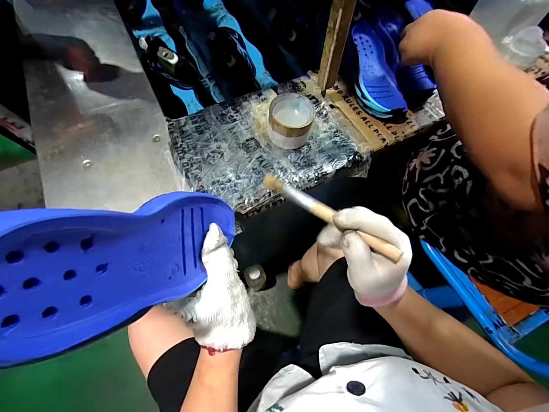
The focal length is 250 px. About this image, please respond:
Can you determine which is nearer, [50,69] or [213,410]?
[213,410]

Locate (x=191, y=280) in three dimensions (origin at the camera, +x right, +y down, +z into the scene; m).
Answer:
(-0.073, 0.065, 0.221)

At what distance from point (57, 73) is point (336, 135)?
0.576 metres

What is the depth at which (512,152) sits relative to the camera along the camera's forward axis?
24.3 centimetres

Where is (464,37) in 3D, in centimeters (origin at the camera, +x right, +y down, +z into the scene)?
(22.6, -20.1, 29.9)

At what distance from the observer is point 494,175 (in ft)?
0.876

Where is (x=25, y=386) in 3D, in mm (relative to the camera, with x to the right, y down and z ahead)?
(-826, 600, 835)

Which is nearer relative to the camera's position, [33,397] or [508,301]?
[508,301]

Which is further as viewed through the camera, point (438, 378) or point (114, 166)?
point (114, 166)

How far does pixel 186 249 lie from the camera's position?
0.733 ft

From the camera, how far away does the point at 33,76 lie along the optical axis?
50.8 cm

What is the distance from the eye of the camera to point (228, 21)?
2.172 feet

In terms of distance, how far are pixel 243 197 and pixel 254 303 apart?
25.37 inches

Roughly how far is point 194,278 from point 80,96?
49.8cm

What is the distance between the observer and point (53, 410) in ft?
2.752

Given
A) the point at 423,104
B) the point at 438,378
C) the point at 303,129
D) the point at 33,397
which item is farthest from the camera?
the point at 33,397

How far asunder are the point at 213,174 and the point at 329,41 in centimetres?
27.8

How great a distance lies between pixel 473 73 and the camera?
28.8 centimetres

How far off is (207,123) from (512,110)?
0.432 meters

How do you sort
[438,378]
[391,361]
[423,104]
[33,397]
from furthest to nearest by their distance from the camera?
[33,397], [423,104], [391,361], [438,378]

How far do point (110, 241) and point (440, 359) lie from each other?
1.121 feet

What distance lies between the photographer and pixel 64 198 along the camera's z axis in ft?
1.337

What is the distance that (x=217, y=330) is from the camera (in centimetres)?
24.1
